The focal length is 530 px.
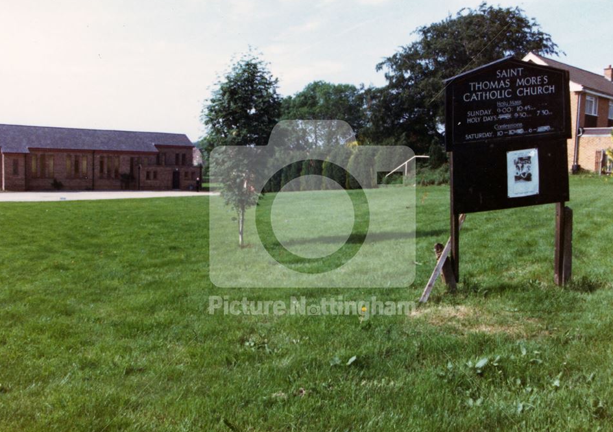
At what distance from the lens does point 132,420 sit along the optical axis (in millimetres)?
3798

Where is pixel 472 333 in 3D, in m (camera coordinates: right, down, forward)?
(1.72, 1.22, 5.45)

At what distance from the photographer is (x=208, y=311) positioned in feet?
22.2

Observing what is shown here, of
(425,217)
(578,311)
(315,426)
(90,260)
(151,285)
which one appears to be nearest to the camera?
(315,426)

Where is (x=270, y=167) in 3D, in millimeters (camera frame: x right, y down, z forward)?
(-866, -1190, 12896)

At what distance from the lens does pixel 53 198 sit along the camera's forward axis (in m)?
30.7

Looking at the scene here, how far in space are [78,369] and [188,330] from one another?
1370mm

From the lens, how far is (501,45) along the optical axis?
128ft

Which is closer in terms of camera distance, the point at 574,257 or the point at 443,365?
the point at 443,365

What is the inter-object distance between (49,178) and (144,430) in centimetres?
4814

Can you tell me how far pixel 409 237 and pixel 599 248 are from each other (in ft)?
12.3

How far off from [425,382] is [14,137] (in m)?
52.0

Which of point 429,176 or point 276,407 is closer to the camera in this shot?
point 276,407

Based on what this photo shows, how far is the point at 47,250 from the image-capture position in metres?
11.7

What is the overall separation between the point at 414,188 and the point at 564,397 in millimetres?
19150

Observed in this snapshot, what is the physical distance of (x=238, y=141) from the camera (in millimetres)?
12041

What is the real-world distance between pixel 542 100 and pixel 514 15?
3511 centimetres

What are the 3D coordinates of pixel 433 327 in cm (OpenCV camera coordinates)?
(139, 122, 578)

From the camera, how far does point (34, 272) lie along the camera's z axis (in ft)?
31.0

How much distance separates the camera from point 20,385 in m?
4.44

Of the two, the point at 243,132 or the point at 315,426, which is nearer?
the point at 315,426

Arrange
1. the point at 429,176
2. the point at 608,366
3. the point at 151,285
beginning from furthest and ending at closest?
the point at 429,176 > the point at 151,285 > the point at 608,366

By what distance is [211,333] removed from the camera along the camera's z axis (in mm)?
5858
